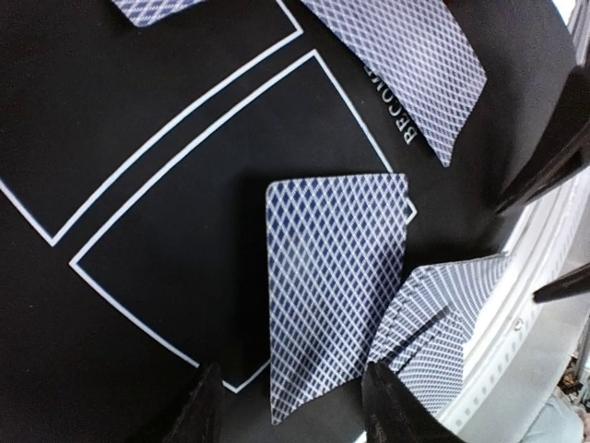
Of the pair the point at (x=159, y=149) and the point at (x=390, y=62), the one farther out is the point at (x=390, y=62).
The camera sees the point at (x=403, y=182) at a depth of 0.11 m.
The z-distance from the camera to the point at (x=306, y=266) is 0.09 m.
